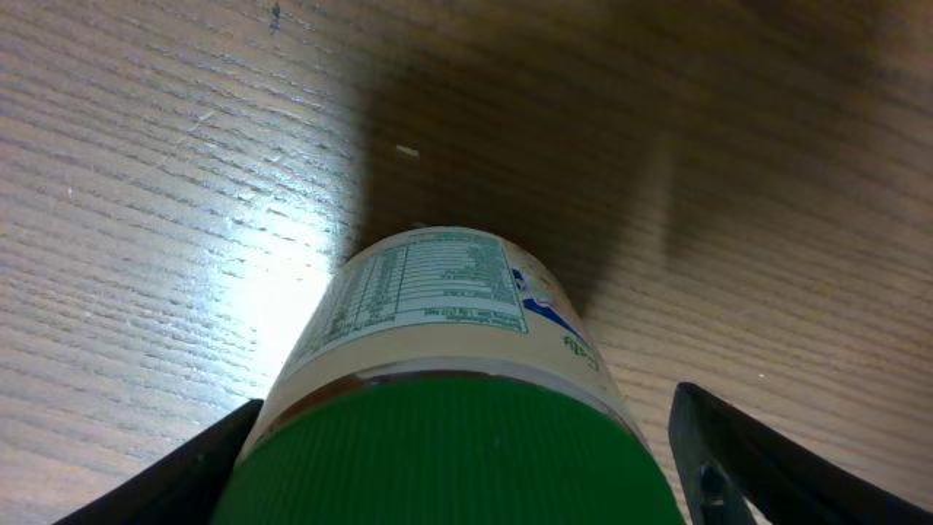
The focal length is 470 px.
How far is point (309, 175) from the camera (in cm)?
11.1
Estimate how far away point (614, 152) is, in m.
0.11
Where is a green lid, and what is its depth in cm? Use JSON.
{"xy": [464, 449], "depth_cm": 5.3}
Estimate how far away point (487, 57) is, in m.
0.10
